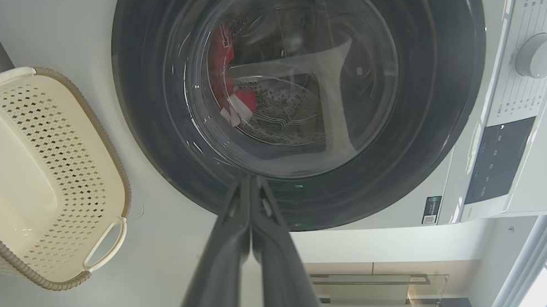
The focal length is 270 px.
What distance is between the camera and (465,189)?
44.5 centimetres

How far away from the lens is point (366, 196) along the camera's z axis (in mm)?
423

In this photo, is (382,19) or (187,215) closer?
(382,19)

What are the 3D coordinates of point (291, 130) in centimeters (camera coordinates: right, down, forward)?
(3.0, -3.9, 46.8)

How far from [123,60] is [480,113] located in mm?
459

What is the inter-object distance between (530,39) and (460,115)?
0.111 metres

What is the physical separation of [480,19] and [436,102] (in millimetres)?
99

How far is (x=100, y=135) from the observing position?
0.397m

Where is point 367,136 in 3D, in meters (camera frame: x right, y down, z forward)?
(0.136, -0.024, 0.417)

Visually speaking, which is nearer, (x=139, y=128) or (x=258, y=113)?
(x=139, y=128)

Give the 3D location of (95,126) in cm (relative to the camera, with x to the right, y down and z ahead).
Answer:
(-27.2, -3.9, 38.9)

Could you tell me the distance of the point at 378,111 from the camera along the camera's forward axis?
399 millimetres

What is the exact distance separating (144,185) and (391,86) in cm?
42.3

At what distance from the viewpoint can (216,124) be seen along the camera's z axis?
0.417 metres

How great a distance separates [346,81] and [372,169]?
0.439ft

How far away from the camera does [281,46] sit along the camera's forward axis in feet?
1.330

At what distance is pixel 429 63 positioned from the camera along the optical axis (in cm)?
33.7

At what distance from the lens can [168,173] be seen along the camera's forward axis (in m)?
0.391

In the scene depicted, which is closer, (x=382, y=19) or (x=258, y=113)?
(x=382, y=19)

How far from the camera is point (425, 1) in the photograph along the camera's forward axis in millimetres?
301

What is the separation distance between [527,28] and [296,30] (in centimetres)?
26.4
